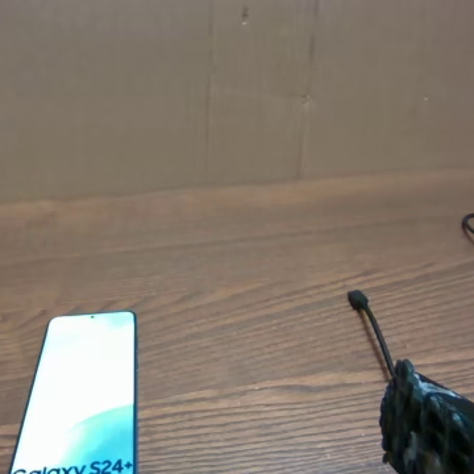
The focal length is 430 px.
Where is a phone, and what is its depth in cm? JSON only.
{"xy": [78, 433], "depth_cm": 27.0}
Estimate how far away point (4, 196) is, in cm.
59.8
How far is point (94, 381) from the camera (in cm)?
30.8
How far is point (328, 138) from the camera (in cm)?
65.0
